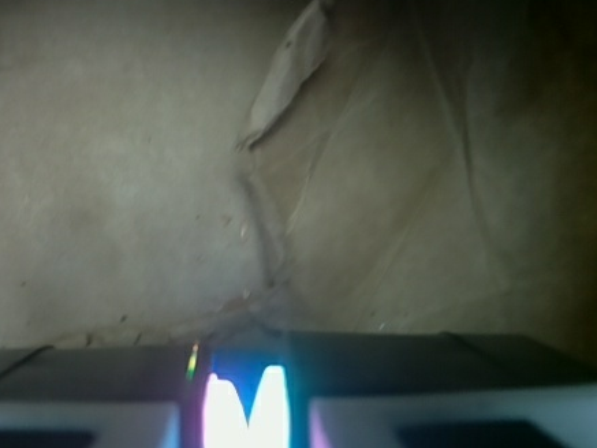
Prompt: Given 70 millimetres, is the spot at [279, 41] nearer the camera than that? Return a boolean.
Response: false

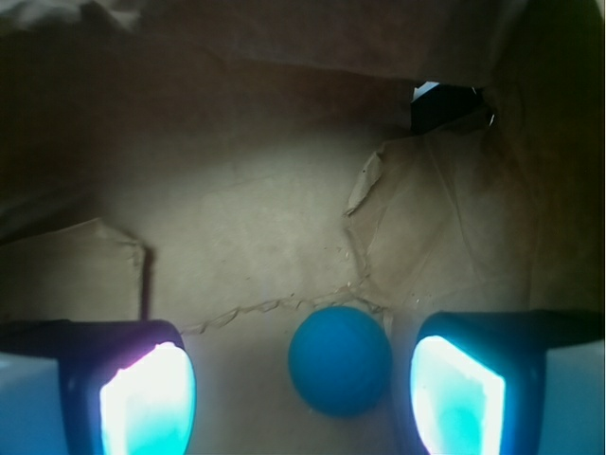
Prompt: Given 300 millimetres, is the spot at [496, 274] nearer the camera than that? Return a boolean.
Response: true

